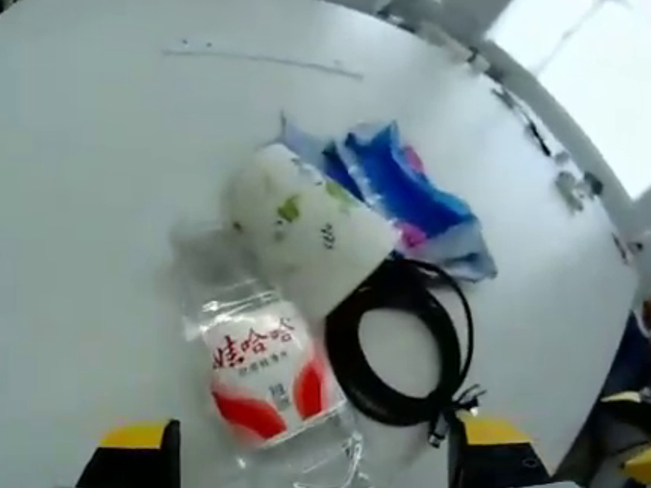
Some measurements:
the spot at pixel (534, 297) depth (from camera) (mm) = 327
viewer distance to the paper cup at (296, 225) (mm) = 146
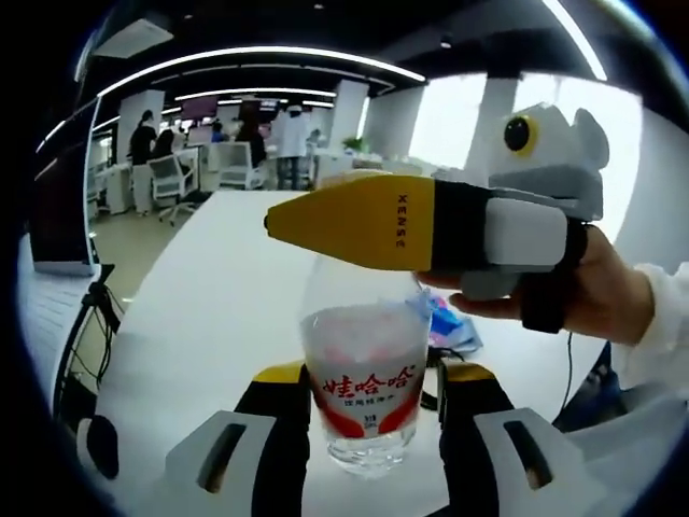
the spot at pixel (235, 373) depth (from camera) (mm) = 265
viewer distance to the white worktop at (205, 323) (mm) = 318
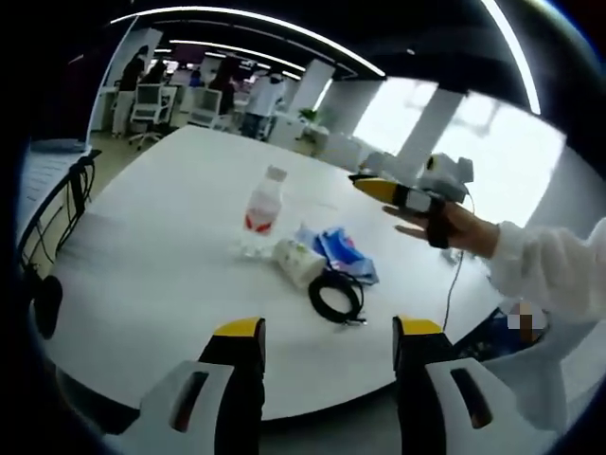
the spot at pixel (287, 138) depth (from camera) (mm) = 2965
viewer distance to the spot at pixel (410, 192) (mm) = 231
